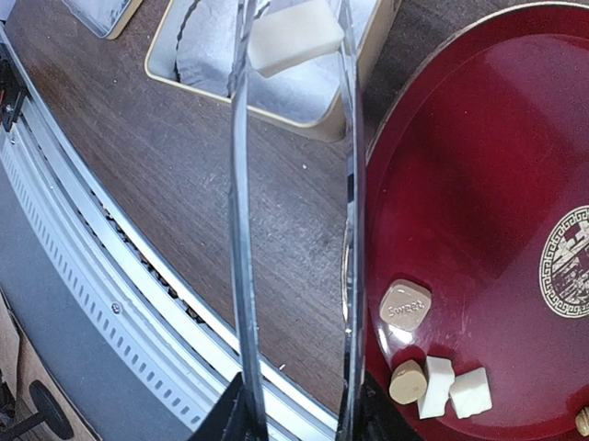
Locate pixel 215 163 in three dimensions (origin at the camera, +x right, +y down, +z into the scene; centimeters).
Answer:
(-5.5, -3.6, 19.8)

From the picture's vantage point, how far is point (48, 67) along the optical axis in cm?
25.3

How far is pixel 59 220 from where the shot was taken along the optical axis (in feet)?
0.839

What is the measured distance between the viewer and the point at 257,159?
0.620ft

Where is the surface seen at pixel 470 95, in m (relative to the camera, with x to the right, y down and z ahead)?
(0.094, -0.068, 0.145)

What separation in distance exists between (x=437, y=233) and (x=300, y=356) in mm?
119

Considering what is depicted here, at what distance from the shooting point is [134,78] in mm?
212

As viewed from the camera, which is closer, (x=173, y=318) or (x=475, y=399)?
(x=475, y=399)

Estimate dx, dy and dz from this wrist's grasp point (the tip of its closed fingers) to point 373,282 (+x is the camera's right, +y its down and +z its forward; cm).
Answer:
(4.1, -1.8, 8.1)

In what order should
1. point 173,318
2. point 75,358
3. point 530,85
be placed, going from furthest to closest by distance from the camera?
point 75,358 → point 173,318 → point 530,85

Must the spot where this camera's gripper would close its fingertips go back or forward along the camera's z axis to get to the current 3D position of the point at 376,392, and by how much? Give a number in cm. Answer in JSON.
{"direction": "back", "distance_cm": 1.8}

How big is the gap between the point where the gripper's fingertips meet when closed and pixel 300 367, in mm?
115

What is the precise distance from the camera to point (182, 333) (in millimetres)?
223

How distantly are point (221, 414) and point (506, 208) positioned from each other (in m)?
0.165

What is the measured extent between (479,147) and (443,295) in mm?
85

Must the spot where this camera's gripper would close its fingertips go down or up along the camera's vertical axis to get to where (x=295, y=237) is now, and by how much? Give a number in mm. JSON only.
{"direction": "up", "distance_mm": 43}

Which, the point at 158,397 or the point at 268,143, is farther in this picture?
the point at 158,397

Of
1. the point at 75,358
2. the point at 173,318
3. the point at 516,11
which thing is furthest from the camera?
the point at 75,358

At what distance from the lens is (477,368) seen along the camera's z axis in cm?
15.8

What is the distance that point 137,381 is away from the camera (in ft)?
0.803

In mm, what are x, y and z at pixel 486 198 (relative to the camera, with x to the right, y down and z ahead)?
(102, -10, 149)

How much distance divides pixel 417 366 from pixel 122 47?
0.330 m

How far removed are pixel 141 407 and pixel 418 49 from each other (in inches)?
15.09

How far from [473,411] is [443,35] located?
22.7cm

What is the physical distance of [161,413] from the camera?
0.795 ft

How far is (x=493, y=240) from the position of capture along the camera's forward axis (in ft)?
0.492

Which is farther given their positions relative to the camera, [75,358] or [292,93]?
[75,358]
